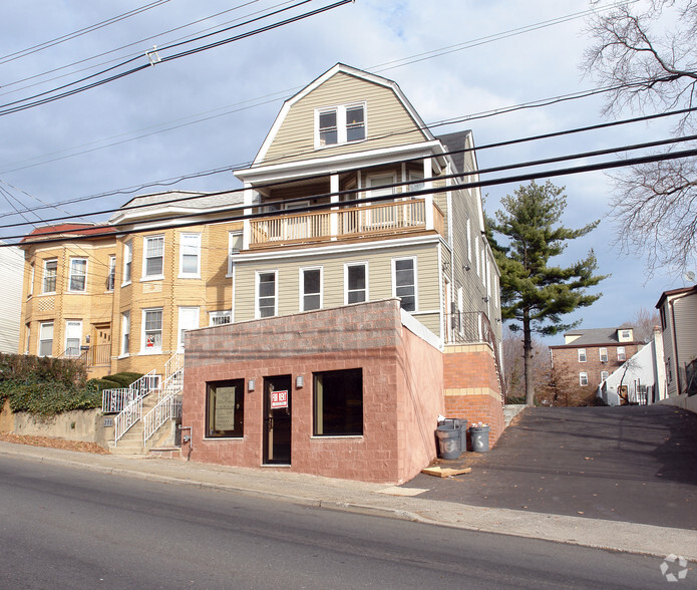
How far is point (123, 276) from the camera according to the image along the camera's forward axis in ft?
90.4

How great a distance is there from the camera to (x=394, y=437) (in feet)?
45.1

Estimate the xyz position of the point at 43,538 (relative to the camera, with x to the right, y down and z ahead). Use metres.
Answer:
(-3.71, 2.96, 7.85)

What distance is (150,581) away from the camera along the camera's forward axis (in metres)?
6.33

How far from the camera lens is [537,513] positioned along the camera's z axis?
35.6ft

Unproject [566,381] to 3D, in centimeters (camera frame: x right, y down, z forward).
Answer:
(1682, 671, 4988)

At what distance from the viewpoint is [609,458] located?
15.1 m

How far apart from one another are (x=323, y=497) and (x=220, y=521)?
2890mm

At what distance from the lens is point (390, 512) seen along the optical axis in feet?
34.9

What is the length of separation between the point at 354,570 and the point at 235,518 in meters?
3.23

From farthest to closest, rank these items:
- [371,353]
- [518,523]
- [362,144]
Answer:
[362,144] → [371,353] → [518,523]

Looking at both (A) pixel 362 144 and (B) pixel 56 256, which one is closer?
(A) pixel 362 144

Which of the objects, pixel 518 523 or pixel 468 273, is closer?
pixel 518 523

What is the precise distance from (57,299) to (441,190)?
24.3m

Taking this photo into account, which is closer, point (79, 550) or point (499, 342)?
point (79, 550)

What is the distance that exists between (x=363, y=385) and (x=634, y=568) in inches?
299

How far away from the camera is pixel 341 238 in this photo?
21.7 m

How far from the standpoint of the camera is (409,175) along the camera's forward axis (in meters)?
22.6

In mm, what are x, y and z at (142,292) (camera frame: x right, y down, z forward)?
(-8380, -102, 26297)

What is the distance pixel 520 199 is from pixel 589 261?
18.0ft

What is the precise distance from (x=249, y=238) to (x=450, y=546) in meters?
16.2

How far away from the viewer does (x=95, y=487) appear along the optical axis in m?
12.1

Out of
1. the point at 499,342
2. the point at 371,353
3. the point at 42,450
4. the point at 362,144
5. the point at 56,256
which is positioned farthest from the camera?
the point at 499,342
